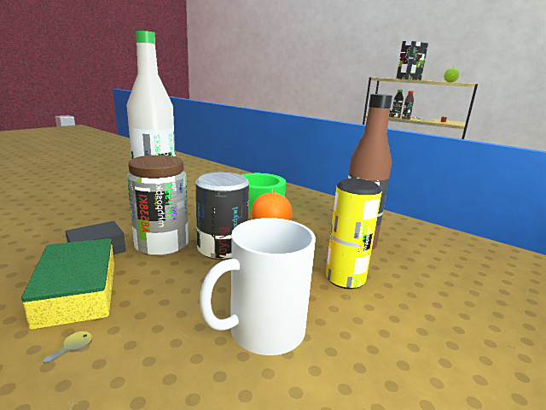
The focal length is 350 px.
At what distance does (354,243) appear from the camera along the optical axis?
0.419 m

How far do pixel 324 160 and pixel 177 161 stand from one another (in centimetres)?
54.8

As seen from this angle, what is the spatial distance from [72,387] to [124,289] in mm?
139

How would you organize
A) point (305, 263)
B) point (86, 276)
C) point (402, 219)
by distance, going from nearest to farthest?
1. point (305, 263)
2. point (86, 276)
3. point (402, 219)

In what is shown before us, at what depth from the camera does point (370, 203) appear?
15.84 inches

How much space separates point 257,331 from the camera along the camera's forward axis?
0.329m

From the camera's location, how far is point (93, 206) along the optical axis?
2.141 ft

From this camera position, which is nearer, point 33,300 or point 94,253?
point 33,300

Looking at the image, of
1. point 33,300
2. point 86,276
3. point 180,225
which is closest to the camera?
point 33,300

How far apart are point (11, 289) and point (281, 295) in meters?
0.330

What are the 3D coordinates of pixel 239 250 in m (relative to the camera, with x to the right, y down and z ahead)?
(-0.030, 0.041, 0.312)

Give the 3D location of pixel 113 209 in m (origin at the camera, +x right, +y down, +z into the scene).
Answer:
(-0.292, 0.009, 0.643)

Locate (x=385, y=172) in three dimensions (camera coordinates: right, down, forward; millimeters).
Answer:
(162, -47, 504)

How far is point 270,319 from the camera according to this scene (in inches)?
12.68

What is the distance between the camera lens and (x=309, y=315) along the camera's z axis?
39.5 cm

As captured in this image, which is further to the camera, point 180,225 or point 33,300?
point 180,225

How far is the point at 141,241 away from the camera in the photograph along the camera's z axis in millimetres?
486

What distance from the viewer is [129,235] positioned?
21.75 inches

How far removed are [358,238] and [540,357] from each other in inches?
8.38

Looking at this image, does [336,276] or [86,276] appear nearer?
[86,276]

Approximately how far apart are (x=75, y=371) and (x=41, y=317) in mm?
78

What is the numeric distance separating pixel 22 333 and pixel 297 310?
0.273 m

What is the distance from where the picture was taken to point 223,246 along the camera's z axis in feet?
1.593
